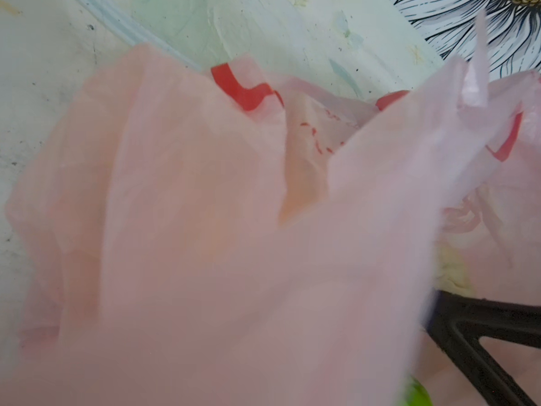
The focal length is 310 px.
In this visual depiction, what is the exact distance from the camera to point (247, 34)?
10.10 inches

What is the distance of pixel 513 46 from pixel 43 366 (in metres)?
0.64

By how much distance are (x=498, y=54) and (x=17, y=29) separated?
1.953ft

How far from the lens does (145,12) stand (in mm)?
201

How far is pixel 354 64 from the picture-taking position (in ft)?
1.14

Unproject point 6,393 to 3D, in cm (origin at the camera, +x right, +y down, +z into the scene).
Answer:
(-10.5, 7.1, 10.7)

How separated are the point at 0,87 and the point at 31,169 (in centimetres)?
4.1

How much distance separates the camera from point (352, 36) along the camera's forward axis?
0.36m

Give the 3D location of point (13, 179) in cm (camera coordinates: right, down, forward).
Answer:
(-11.9, -1.0, 12.9)

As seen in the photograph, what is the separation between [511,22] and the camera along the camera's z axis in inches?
18.42

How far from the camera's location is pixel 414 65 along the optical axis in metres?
0.44

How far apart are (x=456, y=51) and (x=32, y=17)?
21.53 inches

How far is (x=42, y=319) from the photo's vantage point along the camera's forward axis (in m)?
0.12

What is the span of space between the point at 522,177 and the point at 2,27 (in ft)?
1.02

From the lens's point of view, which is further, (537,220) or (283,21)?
(283,21)

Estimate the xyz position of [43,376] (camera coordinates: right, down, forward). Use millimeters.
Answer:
(-95, 68, 115)

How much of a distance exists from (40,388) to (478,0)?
58.6 centimetres

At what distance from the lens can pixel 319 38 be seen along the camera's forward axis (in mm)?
320

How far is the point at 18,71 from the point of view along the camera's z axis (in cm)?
14.3
